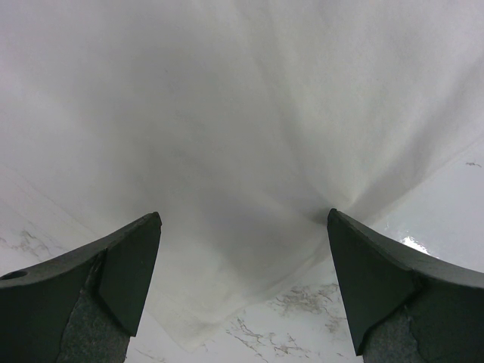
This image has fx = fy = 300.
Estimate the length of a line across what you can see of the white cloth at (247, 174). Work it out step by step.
Actual size ≈ 21.9 cm
Edges: (9, 174), (430, 174)
Apparent size = 430 - 9 = 421 px
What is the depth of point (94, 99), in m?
0.141
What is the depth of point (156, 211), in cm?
16.2
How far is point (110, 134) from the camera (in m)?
0.147
